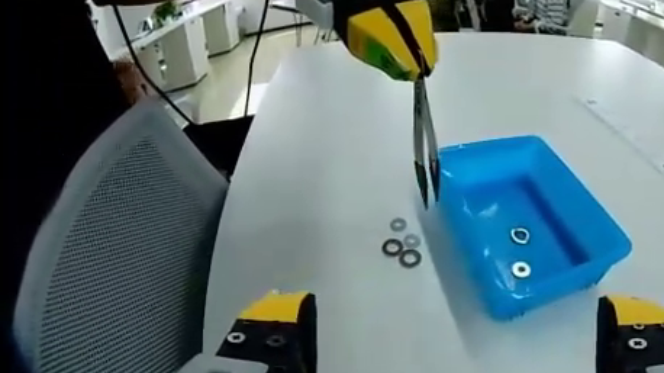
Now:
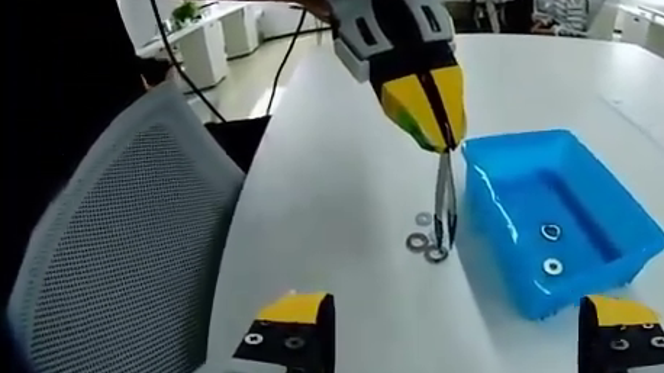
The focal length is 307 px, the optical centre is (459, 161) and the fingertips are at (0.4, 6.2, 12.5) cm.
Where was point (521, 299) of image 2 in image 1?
[490, 302]
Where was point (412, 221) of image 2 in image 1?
[387, 227]
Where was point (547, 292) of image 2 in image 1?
[515, 295]
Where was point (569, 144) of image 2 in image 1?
[538, 150]
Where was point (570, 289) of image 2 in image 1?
[538, 291]
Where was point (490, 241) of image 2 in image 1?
[461, 246]
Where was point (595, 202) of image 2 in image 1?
[563, 206]
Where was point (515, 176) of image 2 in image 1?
[487, 181]
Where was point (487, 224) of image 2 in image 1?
[459, 228]
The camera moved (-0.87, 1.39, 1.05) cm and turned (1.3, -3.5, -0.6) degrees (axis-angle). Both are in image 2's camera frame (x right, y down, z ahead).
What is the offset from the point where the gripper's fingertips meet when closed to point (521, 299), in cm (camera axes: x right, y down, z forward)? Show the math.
Match in image 1: (490, 302)
Lens distortion: too large to triangulate
Estimated depth ≈ 19.7 cm
Right of the camera ≈ 4.3 cm
Down from the camera ≈ 9.7 cm
From the fingertips = (right, down, depth) - fingertips = (4.3, 9.7, 19.7) - (0.4, 6.2, 12.5) = (3.9, 3.5, 7.2) cm
Between the fingers? no
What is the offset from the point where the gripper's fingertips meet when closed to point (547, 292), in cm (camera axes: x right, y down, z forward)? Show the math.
Match in image 1: (515, 295)
Lens distortion: too large to triangulate
Estimated depth ≈ 16.3 cm
Right of the camera ≈ 5.1 cm
Down from the camera ≈ 7.7 cm
From the fingertips = (right, down, depth) - fingertips = (5.1, 7.7, 16.3) - (0.4, 6.2, 12.5) = (4.7, 1.5, 3.8) cm
Between the fingers? no
